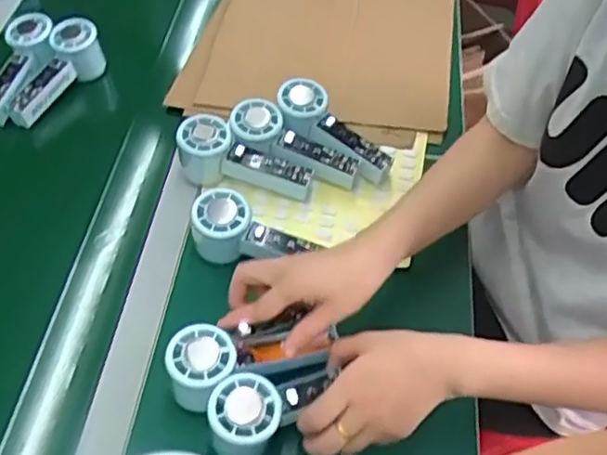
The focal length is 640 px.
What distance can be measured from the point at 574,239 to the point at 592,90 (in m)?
0.142

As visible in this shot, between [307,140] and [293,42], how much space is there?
46.1 centimetres

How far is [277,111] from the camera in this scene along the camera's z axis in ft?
2.296

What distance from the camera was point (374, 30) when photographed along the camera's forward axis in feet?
3.451

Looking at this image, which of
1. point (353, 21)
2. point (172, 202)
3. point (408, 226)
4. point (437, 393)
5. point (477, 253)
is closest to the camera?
point (437, 393)

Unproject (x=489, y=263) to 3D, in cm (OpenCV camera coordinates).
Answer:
(21.7, 4.2, 74.9)

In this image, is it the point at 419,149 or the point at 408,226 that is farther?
the point at 419,149

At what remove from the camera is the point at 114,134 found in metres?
0.853

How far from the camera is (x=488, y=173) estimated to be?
25.37 inches

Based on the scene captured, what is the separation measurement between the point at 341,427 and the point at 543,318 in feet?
0.943

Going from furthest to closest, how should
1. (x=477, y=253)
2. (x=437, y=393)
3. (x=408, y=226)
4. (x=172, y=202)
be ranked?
(x=477, y=253) → (x=172, y=202) → (x=408, y=226) → (x=437, y=393)

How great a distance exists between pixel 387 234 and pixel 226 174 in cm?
20.8

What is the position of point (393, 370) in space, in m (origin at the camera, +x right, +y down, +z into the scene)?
(0.072, 0.114, 0.513)

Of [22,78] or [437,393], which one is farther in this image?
[22,78]

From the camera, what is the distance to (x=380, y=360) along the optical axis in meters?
0.517

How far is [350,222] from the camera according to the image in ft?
2.284

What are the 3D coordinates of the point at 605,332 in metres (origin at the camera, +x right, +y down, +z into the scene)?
(0.285, 0.099, 0.604)

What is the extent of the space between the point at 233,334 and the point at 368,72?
69.8cm

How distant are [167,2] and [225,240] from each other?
3.262 ft

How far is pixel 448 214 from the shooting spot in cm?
64.4

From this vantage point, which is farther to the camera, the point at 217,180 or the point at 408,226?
the point at 217,180

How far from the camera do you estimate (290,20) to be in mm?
1069

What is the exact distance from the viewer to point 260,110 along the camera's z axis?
2.271 ft
